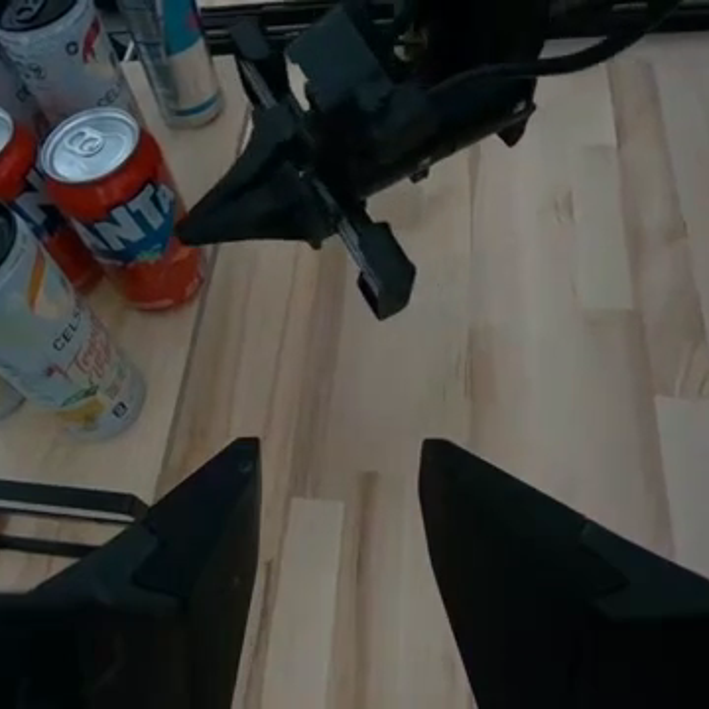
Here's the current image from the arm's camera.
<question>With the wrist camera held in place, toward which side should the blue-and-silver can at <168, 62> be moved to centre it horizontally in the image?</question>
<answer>Right.</answer>
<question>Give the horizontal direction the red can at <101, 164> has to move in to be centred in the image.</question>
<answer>Right.</answer>
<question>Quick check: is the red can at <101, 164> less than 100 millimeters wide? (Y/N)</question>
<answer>Y.</answer>
